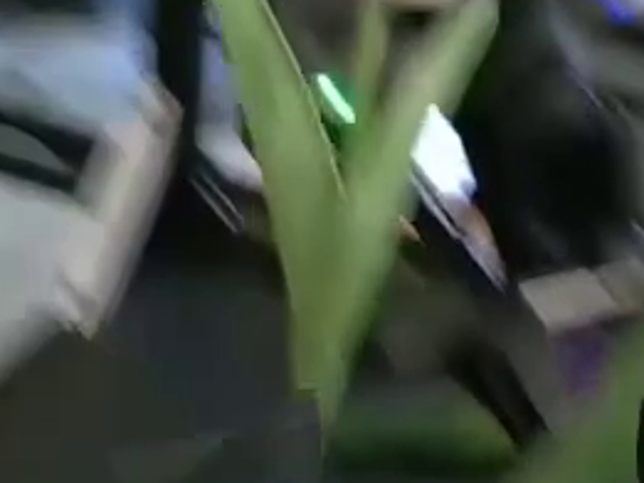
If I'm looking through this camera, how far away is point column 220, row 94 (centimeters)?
52.4
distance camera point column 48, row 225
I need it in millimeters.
553
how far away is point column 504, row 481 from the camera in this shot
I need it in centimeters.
41.3
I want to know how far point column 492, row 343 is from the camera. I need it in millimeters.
256
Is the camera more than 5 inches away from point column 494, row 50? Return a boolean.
true
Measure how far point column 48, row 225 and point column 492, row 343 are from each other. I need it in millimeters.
379
